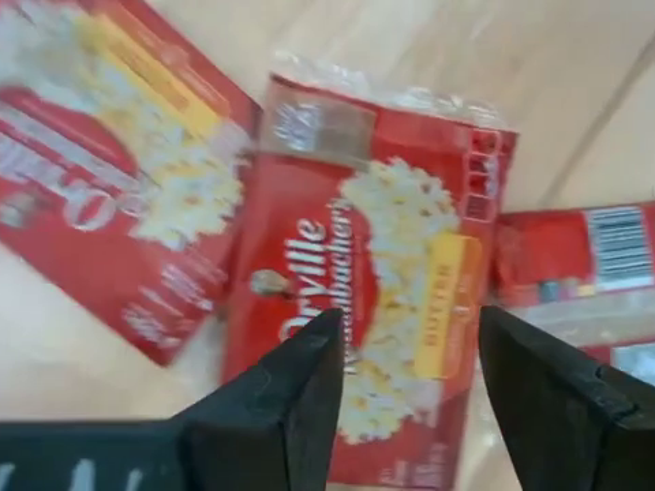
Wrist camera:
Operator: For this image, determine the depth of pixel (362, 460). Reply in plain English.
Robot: Looks like 19.3 cm.
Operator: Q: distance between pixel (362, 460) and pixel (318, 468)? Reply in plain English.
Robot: My estimate is 12.8 cm.
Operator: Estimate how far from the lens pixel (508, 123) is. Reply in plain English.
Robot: Looks like 21.2 cm.
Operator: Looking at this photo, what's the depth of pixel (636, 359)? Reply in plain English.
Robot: 20.2 cm from the camera.
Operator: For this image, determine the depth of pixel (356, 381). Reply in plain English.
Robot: 19.0 cm from the camera.
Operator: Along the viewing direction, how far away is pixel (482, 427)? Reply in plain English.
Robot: Its depth is about 21.2 cm.
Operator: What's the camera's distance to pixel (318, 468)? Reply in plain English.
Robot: Maybe 7.9 cm.
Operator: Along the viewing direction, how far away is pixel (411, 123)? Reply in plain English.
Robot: Maybe 19.6 cm.
